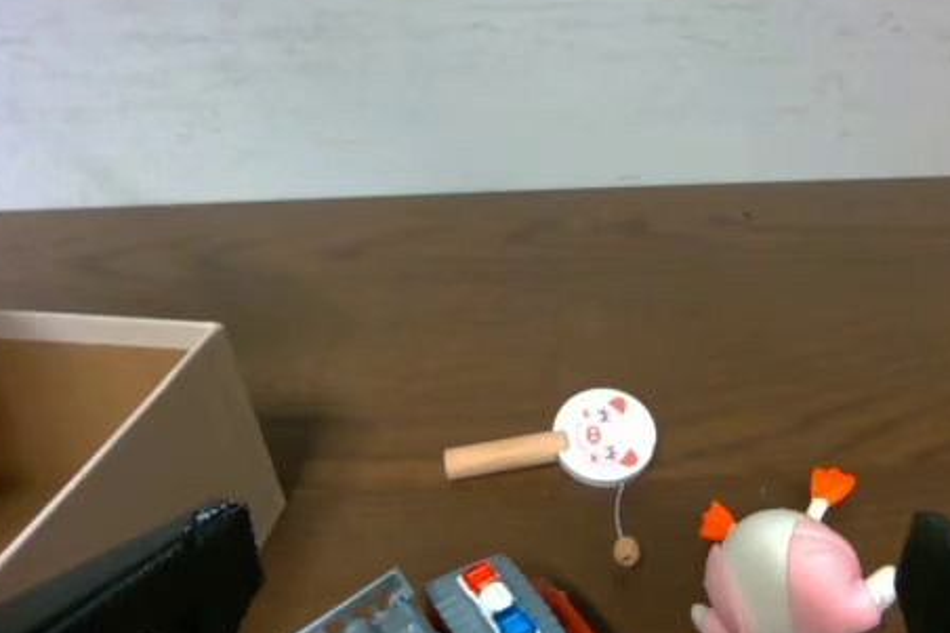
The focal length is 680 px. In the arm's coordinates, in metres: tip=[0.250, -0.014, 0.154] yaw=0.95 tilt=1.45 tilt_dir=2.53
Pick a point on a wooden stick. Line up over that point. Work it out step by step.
Wooden stick: at (524, 451)
Spot straight below the gripper: below the picture
Offset right in the picture: about -0.030 m
Offset up in the picture: about 0.180 m
Picture right, in the arm's axes = (cos(yaw), sin(yaw)) = (cos(0.95), sin(0.95)) = (0.582, 0.813)
Picture up, in the arm's axes = (-sin(yaw), cos(yaw)) = (-0.813, 0.582)
Move = offset right * picture right + offset up * picture up = -0.030 * (0.582, 0.813) + 0.180 * (-0.813, 0.582) = (-0.164, 0.080) m
New position = tip + move = (0.250, -0.014) + (-0.164, 0.080) = (0.086, 0.066) m
Distance to move = sqrt((-0.164)^2 + 0.080^2) = 0.182 m
Lined up before moving (within 0.02 m)? 0.182 >= 0.02, so no
